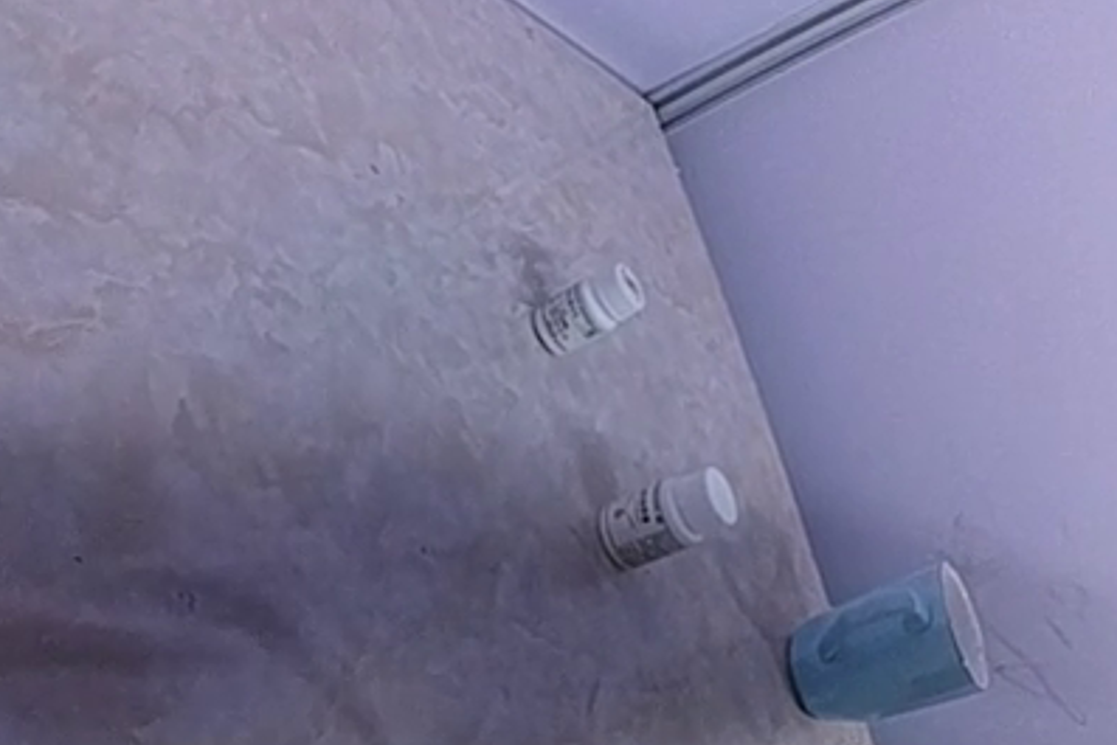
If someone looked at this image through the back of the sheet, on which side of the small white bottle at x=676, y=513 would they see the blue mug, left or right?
left
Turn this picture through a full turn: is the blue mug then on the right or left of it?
right
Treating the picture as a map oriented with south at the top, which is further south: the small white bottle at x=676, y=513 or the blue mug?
the small white bottle
